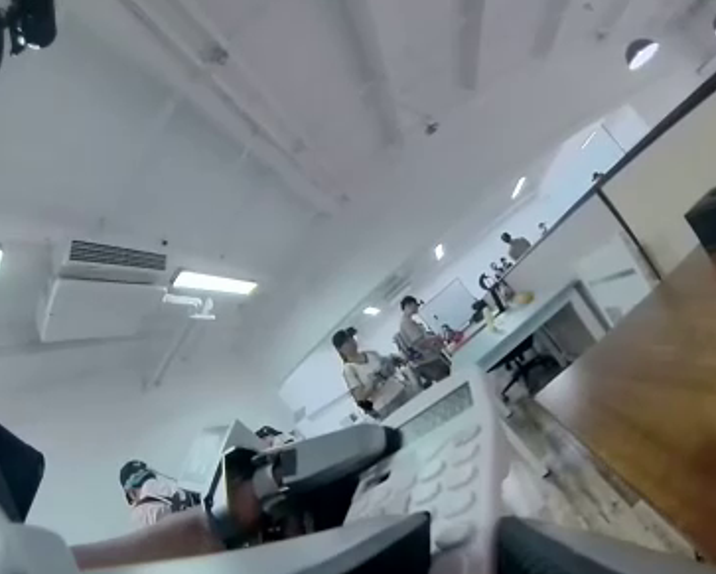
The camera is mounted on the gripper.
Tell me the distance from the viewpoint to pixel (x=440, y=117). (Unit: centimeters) roughly 397.1cm
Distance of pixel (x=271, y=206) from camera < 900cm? yes
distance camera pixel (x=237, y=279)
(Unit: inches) roughly 138.6in
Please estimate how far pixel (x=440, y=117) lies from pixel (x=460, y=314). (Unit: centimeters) roughly 293.4cm
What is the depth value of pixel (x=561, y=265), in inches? roughly 49.3in
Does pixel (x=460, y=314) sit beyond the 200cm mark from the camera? yes
